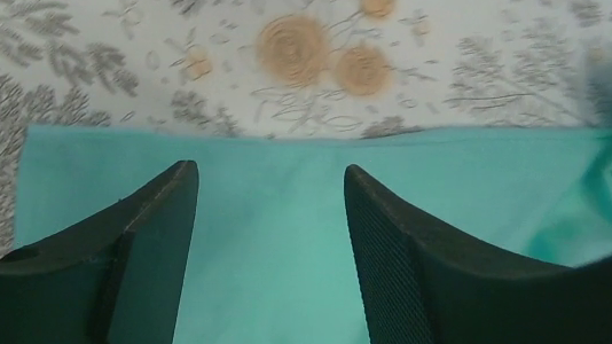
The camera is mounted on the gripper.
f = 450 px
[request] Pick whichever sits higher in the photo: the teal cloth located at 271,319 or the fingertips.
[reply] The fingertips.
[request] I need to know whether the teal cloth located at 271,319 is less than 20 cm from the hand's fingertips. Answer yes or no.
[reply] Yes.
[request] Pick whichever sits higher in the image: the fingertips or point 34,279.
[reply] The fingertips.
